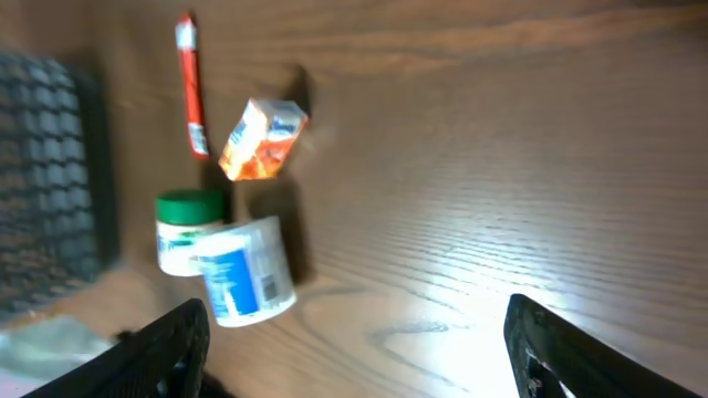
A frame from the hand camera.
Query: Reading the photo left to right like a line of English text, do you come to the jar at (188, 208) after or before the photo's centre?
A: after
B: before
Result: B
Query: Treating the image as a 2D array with row 0 at the bottom, is the small orange packet at (273, 121) in a higher-numbered row than the jar?
A: yes
B: no
Result: A
Query: After flipping this image so top swaps with bottom, is the jar on the right or left?
A: right
B: left
Result: B
